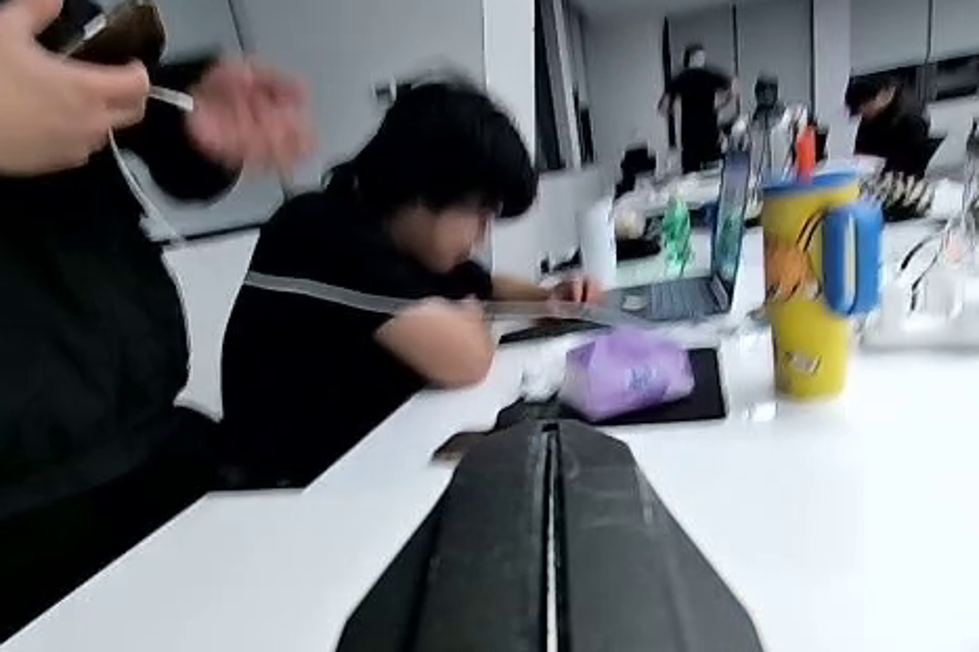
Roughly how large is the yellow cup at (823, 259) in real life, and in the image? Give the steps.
Physical size: about 20.4 cm
Edge pixels: (819, 175), (831, 395)
Apparent size = sqrt((831 - 819)^2 + (395 - 175)^2) = 220 px
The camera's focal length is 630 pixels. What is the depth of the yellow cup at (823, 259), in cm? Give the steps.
Distance = focal length * physical size / apparent size = 630 * 20.4 / 220 = 58.4 cm
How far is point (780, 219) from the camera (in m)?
0.58
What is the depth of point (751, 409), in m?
0.64
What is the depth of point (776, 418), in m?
0.61
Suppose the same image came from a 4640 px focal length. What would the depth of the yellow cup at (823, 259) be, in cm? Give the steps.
Distance = focal length * physical size / apparent size = 4640 * 20.4 / 220 = 430.3 cm
